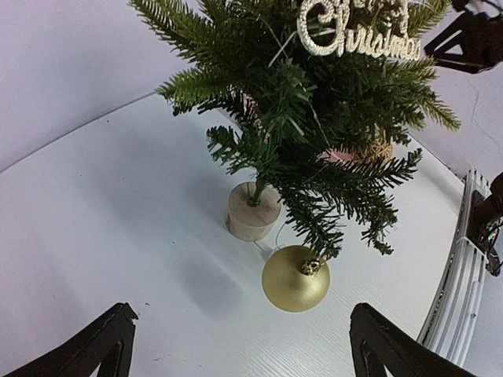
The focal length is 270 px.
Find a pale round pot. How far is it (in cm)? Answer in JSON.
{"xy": [251, 214], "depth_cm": 35.4}
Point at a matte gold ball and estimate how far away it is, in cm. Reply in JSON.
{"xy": [296, 278], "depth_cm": 18.5}
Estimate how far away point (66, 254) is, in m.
0.32
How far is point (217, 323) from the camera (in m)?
0.30
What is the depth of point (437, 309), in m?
0.35
